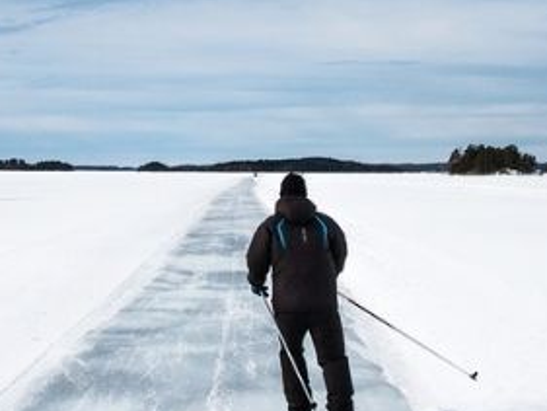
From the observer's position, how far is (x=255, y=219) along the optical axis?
1240 inches

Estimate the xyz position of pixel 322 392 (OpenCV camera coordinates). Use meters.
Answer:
(0.42, 1.61, 8.02)

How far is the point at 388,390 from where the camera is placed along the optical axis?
8251 mm

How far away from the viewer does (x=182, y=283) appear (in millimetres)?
15049

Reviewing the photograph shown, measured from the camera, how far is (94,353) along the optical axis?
9529 mm

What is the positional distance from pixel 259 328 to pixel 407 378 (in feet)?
9.07

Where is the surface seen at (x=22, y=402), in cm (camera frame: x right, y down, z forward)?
(-206, 161, 757)

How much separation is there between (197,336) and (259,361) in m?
1.42

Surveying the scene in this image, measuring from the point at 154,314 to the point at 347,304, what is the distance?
2987mm

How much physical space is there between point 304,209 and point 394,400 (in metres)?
2.15

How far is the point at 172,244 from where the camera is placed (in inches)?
886

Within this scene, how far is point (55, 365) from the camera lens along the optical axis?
899cm

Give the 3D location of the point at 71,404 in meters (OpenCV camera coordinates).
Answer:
(-1.65, 1.61, 7.51)

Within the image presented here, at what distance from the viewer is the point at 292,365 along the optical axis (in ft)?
22.3

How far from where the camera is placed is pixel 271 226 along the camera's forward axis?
687 cm

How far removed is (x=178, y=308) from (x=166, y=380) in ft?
13.4

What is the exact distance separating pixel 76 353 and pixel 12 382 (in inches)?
51.3

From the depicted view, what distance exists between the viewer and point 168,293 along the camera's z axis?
13.9m
